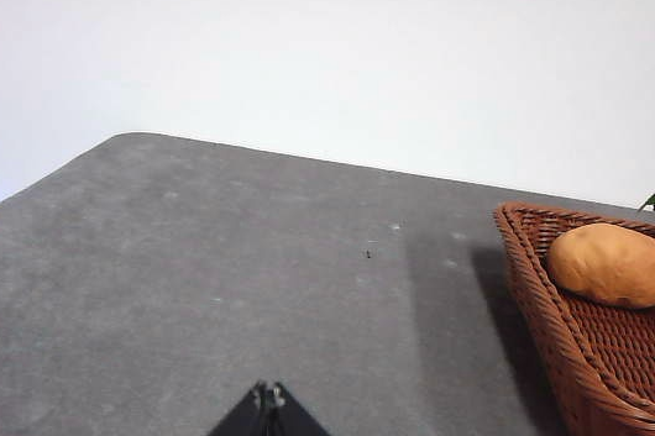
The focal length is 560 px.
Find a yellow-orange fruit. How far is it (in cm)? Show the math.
Position in the image: (606, 264)
Endpoints: (600, 222), (600, 301)
Size in pixels = 301 - 222 = 79 px
True size ~ 6.3 cm
Distance from the camera = focal length * true size / size in pixels = 560 * 6.3 / 79 = 44.7 cm
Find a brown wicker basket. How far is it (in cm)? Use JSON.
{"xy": [606, 387], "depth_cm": 26.7}
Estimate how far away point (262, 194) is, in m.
0.609
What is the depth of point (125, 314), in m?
0.377
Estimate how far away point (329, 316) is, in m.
0.406
